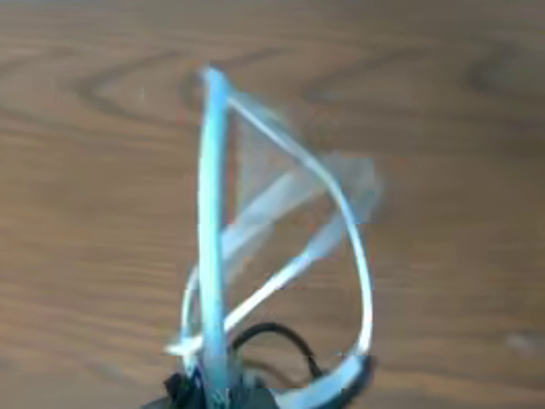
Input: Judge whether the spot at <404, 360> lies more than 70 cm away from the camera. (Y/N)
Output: N
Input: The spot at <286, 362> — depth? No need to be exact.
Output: About 51 cm
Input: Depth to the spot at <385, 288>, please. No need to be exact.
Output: About 52 cm
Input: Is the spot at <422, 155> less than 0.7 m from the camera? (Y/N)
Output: Y
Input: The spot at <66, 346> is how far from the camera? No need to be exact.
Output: About 52 cm
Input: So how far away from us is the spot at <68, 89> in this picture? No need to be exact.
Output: About 59 cm
